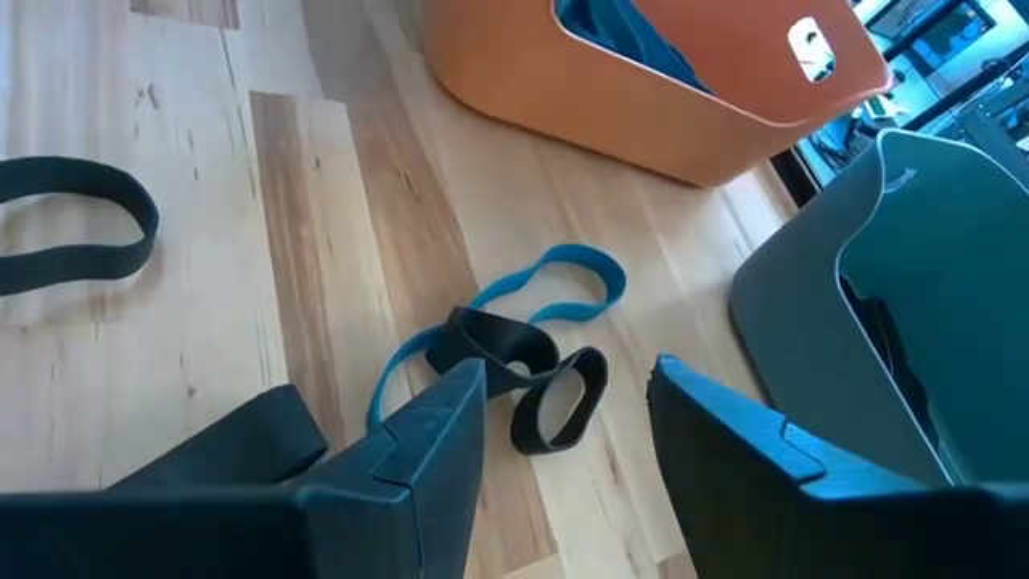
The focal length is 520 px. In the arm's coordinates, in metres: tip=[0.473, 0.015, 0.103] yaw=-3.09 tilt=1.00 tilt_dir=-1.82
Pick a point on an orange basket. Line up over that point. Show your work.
Orange basket: at (526, 73)
Going straight down, the gripper lands at: (426, 485)
Offset right in the image ≈ 0.018 m
Offset up in the image ≈ 0.202 m
Image right, in the arm's axes = (cos(yaw), sin(yaw)) = (cos(-3.09), sin(-3.09)) = (-0.999, -0.052)
Image up, in the arm's axes = (-sin(yaw), cos(yaw)) = (0.052, -0.999)
Move = offset right × image right + offset up × image up = 0.018 × (-0.999, -0.052) + 0.202 × (0.052, -0.999) = (-0.007, -0.203) m
Goal = tip + move = (0.473, 0.015) + (-0.007, -0.203) = (0.466, -0.188) m
Distance to move = √((-0.007)² + (-0.203)²) = 0.203 m
Lined up before moving (within 0.02 m)? 0.203 ≥ 0.02, so no
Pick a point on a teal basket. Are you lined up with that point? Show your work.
Teal basket: at (912, 227)
Going straight down, the gripper lands at: (426, 485)
Offset right in the image ≈ 0.307 m
Offset up in the image ≈ 0.188 m
Image right, in the arm's axes = (cos(yaw), sin(yaw)) = (cos(-3.09), sin(-3.09)) = (-0.999, -0.052)
Image up, in the arm's axes = (-sin(yaw), cos(yaw)) = (0.052, -0.999)
Move = offset right × image right + offset up × image up = 0.307 × (-0.999, -0.052) + 0.188 × (0.052, -0.999) = (-0.297, -0.204) m
Goal = tip + move = (0.473, 0.015) + (-0.297, -0.204) = (0.176, -0.189) m
Distance to move = √((-0.297)² + (-0.204)²) = 0.360 m
Lined up (within 0.02 m)? 0.360 ≥ 0.02, so no
